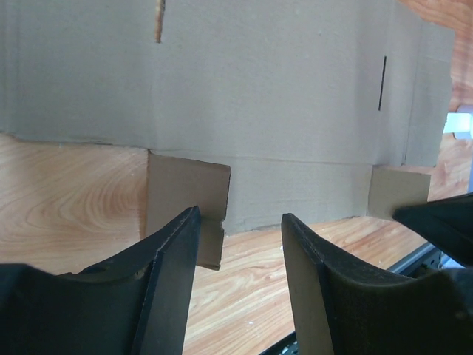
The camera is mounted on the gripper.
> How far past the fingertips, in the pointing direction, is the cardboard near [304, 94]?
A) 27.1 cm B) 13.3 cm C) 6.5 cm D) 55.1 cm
B
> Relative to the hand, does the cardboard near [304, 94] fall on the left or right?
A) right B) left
A
